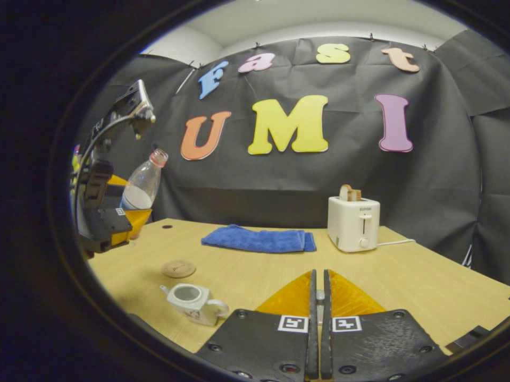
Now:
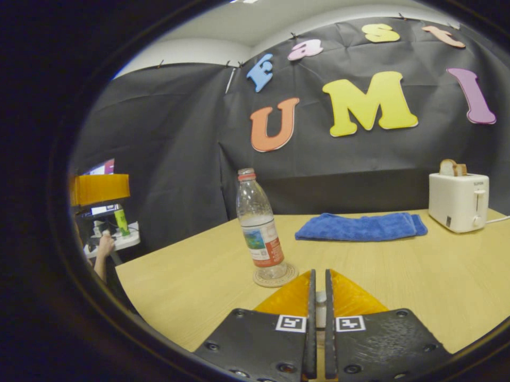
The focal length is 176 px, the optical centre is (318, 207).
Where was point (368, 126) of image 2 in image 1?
[281, 148]
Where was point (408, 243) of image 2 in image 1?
[295, 256]
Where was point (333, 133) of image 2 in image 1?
[250, 150]
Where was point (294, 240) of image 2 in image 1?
[200, 245]
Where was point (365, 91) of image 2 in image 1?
[288, 113]
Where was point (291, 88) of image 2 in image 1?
[228, 101]
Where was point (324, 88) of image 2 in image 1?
[254, 106]
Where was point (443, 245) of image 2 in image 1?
[326, 261]
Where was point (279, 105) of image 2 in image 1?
[213, 116]
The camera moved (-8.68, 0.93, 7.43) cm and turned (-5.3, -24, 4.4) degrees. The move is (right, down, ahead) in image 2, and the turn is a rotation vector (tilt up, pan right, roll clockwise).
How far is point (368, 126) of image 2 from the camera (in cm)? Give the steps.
Match in image 1: (281, 148)
Lens distortion: too large to triangulate
Depth by eye ≈ 62.9 cm
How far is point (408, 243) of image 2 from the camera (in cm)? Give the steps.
Match in image 1: (295, 256)
Lens distortion: too large to triangulate
Depth by eye ≈ 39.7 cm
